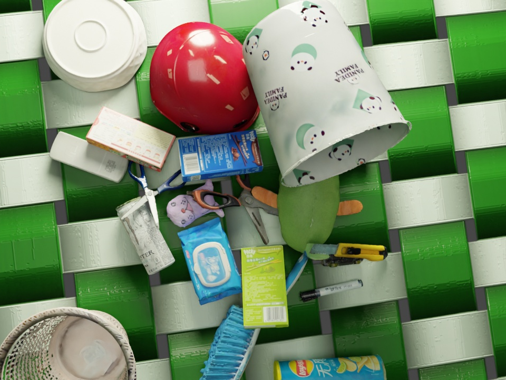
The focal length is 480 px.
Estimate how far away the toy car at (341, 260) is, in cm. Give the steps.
Endpoints: (322, 260), (362, 260)
True span ≈ 8.1 cm
Span in the image = 362 - 322 = 40 px
Depth = focal length × true span / span in the image = 480 × 8.1 / 40 = 97.2 cm
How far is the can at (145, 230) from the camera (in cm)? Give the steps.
Endpoints: (129, 200), (161, 270)
True span ≈ 14.9 cm
Span in the image = √((161 - 129)² + (270 - 200)²) = 77 px
Depth = focal length × true span / span in the image = 480 × 14.9 / 77 = 92.9 cm
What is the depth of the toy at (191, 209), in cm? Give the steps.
Endpoints: (167, 216), (214, 198)
True span ≈ 9.8 cm
Span in the image = √((214 - 167)² + (216 - 198)²) = 50 px
Depth = focal length × true span / span in the image = 480 × 9.8 / 50 = 94.1 cm
